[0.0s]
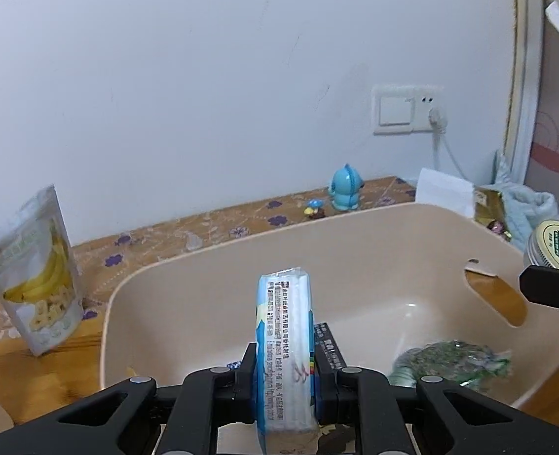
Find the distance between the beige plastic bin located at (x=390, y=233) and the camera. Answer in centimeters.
~33.3 cm

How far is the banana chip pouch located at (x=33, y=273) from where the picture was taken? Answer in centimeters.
~31.9 cm

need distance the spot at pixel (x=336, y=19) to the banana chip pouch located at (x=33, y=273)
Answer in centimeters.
~55.4 cm

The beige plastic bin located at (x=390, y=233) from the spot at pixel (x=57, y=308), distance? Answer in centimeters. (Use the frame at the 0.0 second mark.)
~36.1 cm

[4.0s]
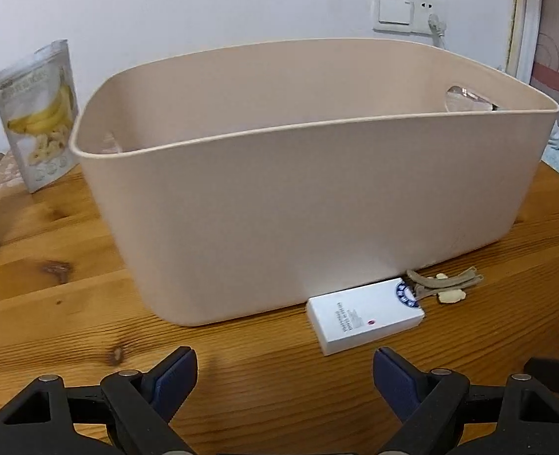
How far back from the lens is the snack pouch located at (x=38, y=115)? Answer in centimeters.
~33.7 cm

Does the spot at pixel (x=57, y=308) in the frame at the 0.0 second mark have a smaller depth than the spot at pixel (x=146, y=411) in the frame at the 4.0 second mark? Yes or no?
no

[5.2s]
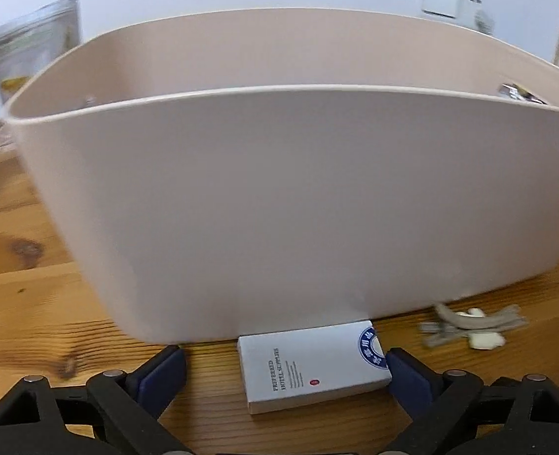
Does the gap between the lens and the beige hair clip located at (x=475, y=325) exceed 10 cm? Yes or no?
yes

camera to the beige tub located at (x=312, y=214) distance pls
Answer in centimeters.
~10.8 cm

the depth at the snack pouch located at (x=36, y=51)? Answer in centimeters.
~28.2 cm

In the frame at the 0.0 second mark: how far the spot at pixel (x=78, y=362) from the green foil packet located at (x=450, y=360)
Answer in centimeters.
~35.7 cm

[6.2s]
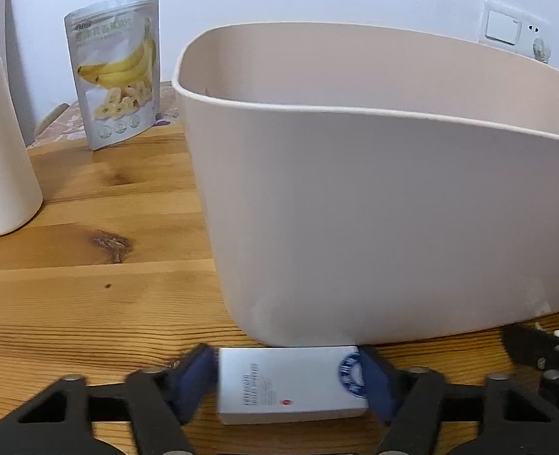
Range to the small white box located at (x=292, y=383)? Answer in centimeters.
~12.9 cm

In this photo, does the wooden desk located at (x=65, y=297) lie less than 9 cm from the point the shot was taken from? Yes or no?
no

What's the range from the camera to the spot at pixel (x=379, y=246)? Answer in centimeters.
~10.9 cm

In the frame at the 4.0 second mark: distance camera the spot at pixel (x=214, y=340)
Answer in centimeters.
~20.1 cm

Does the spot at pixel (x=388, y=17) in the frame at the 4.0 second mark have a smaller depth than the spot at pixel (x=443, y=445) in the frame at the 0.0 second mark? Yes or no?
no

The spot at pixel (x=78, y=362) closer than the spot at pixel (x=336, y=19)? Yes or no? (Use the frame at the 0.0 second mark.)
yes

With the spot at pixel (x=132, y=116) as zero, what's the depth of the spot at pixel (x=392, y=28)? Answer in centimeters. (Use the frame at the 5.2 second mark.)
~18.3 cm

